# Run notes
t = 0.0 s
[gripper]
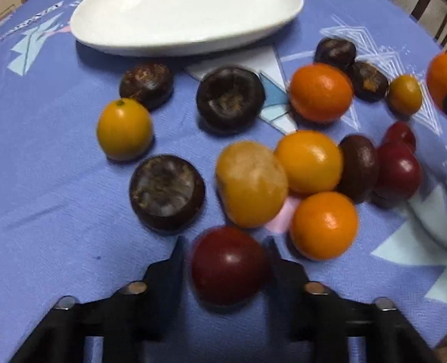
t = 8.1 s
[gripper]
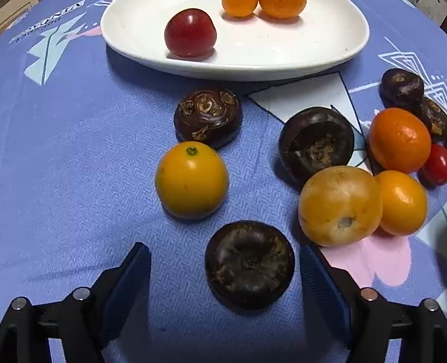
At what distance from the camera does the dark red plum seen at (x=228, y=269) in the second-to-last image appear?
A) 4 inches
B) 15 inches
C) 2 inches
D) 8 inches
A
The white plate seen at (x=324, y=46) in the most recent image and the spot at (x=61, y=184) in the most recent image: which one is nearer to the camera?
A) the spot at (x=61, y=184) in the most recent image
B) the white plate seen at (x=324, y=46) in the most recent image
A
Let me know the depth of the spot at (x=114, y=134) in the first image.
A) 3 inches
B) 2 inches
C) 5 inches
C
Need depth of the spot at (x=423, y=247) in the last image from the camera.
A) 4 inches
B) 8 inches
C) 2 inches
A
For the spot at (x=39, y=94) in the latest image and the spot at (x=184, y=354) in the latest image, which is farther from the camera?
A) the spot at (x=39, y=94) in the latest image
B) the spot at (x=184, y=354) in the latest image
A
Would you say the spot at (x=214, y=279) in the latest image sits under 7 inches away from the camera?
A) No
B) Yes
B
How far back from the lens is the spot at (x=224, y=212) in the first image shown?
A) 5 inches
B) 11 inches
A
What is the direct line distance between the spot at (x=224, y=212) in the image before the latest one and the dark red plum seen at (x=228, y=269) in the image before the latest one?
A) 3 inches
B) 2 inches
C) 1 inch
B
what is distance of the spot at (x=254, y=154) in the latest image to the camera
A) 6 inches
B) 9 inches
A
